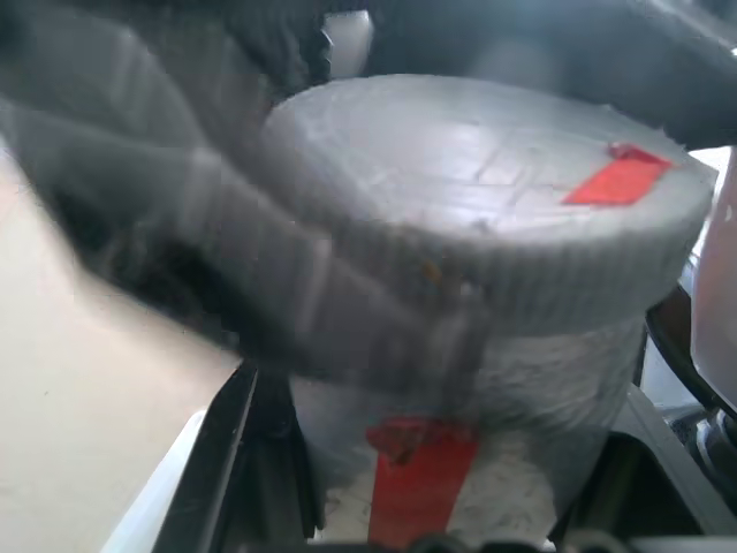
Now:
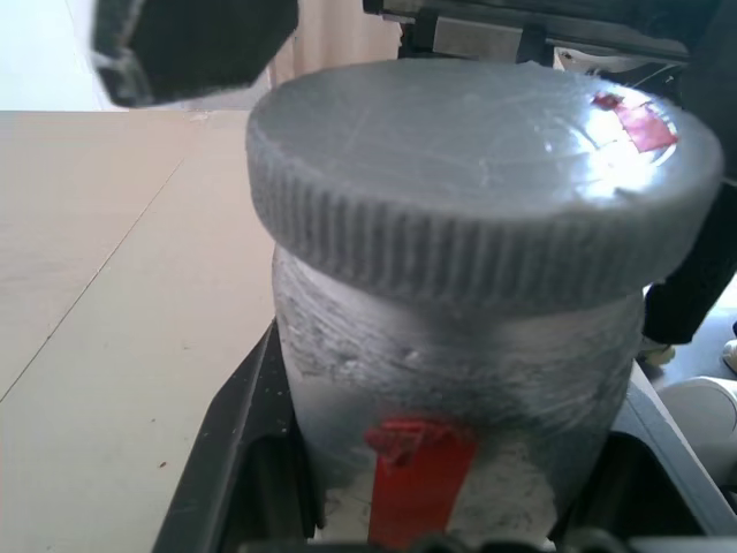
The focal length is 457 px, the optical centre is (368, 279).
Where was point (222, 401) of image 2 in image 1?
on the gripper
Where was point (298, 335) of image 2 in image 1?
moved
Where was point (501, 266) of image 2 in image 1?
moved
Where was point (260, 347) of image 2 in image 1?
on the gripper
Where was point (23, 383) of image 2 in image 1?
out of view
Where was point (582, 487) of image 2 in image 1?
on the gripper
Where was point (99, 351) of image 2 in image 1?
out of view
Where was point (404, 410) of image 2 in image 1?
moved
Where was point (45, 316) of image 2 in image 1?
out of view
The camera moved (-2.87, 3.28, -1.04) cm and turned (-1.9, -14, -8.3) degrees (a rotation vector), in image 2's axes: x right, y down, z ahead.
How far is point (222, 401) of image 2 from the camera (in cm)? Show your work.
Match in image 1: it moves with the camera, so can't triangulate
Depth ≈ 6.4 cm
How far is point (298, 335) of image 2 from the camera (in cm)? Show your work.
Match in image 1: it moved, so can't triangulate
Depth ≈ 5.8 cm
